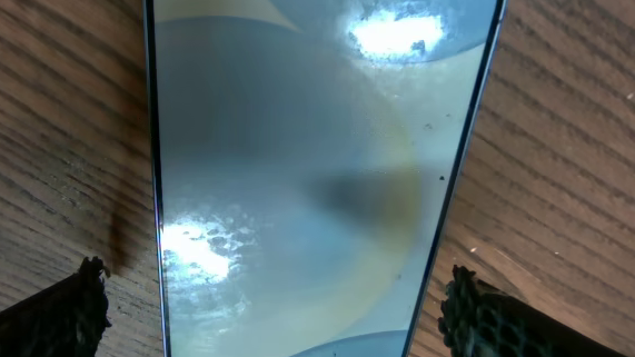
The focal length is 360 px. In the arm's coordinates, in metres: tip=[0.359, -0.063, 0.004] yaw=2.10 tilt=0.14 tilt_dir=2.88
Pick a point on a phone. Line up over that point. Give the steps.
Phone: pixel (319, 60)
Going straight down, the gripper lands at: (273, 269)
Error right in the picture ≈ 0.010 m
Error up in the picture ≈ 0.058 m
Picture right, in the arm's axes = (cos(yaw), sin(yaw)) = (cos(2.10), sin(2.10)) = (-0.505, 0.863)
Picture up, in the arm's axes = (-sin(yaw), cos(yaw)) = (-0.863, -0.505)
Move = error right × picture right + error up × picture up = 0.010 × (-0.505, 0.863) + 0.058 × (-0.863, -0.505) = (-0.055, -0.021) m
New position = tip + move = (0.359, -0.063) + (-0.055, -0.021) = (0.304, -0.084) m
Length of the move = √((-0.055)² + (-0.021)²) = 0.059 m
Lined up to begin with (within 0.02 m)? 0.059 ≥ 0.02, so no
